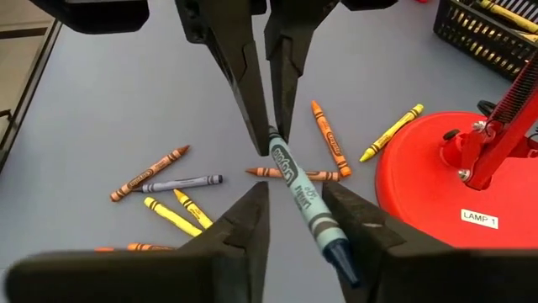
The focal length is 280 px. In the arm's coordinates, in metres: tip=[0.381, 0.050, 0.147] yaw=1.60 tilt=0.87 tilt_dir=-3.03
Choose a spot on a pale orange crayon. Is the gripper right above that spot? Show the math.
Pale orange crayon: at (345, 168)
Going straight down, the gripper lands at: (295, 198)
Error right in the picture ≈ 0.048 m
Error up in the picture ≈ 0.076 m
Picture right, in the arm's axes = (cos(yaw), sin(yaw)) = (cos(1.60), sin(1.60)) = (-0.029, 1.000)
Picture up, in the arm's axes = (-sin(yaw), cos(yaw)) = (-1.000, -0.029)
Move = error right · picture right + error up · picture up = 0.048 · (-0.029, 1.000) + 0.076 · (-1.000, -0.029) = (-0.077, 0.046) m
New position = tip + move = (0.381, 0.050) + (-0.077, 0.046) = (0.304, 0.096) m
Distance to move = √((-0.077)² + 0.046²) = 0.090 m
Lined up (within 0.02 m)? 0.090 ≥ 0.02, so no
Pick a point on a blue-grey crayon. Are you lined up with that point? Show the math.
Blue-grey crayon: at (329, 236)
Going straight down, the gripper lands at: (295, 198)
Error right in the picture ≈ 0.009 m
Error up in the picture ≈ -0.019 m
Picture right, in the arm's axes = (cos(yaw), sin(yaw)) = (cos(1.60), sin(1.60)) = (-0.029, 1.000)
Picture up, in the arm's axes = (-sin(yaw), cos(yaw)) = (-1.000, -0.029)
Move = error right · picture right + error up · picture up = 0.009 · (-0.029, 1.000) + (-0.019) · (-1.000, -0.029) = (0.019, 0.010) m
New position = tip + move = (0.381, 0.050) + (0.019, 0.010) = (0.400, 0.060) m
Distance to move = √(0.019² + 0.010²) = 0.021 m
Lined up (within 0.02 m)? 0.021 ≥ 0.02, so no
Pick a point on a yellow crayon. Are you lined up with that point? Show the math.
Yellow crayon: at (412, 114)
Going straight down, the gripper lands at: (295, 198)
Error right in the picture ≈ 0.124 m
Error up in the picture ≈ 0.132 m
Picture right, in the arm's axes = (cos(yaw), sin(yaw)) = (cos(1.60), sin(1.60)) = (-0.029, 1.000)
Picture up, in the arm's axes = (-sin(yaw), cos(yaw)) = (-1.000, -0.029)
Move = error right · picture right + error up · picture up = 0.124 · (-0.029, 1.000) + 0.132 · (-1.000, -0.029) = (-0.136, 0.120) m
New position = tip + move = (0.381, 0.050) + (-0.136, 0.120) = (0.245, 0.170) m
Distance to move = √((-0.136)² + 0.120²) = 0.181 m
Lined up (within 0.02 m)? 0.181 ≥ 0.02, so no
